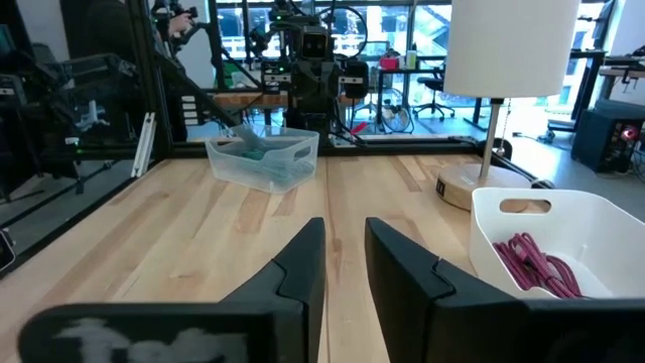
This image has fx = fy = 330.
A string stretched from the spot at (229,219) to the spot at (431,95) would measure 445 cm.
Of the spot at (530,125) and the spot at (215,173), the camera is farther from the spot at (530,125).
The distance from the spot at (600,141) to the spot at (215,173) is 347 cm.
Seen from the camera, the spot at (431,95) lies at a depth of 444 cm.
